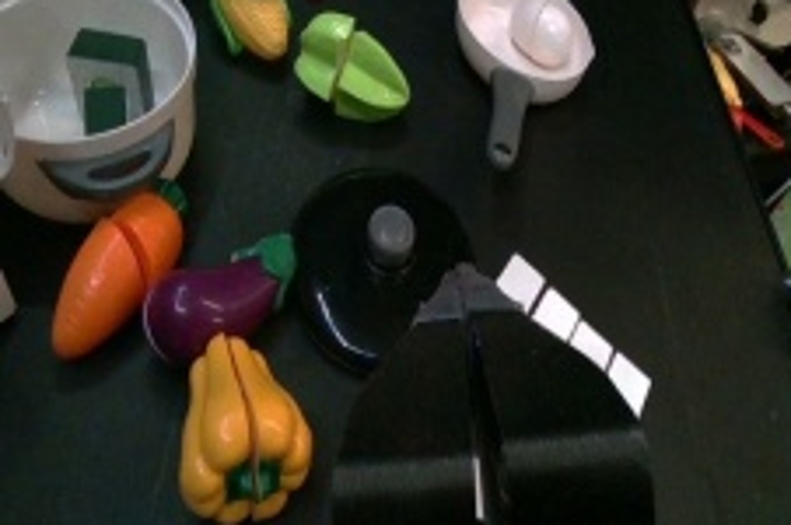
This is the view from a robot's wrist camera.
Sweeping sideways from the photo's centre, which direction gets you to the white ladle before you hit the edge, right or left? Right
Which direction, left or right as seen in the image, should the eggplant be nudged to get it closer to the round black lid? Right
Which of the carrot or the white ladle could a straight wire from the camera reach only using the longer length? The white ladle
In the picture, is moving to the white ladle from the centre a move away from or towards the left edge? Away from
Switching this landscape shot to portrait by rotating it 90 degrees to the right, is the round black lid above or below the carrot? Below
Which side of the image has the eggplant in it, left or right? Left
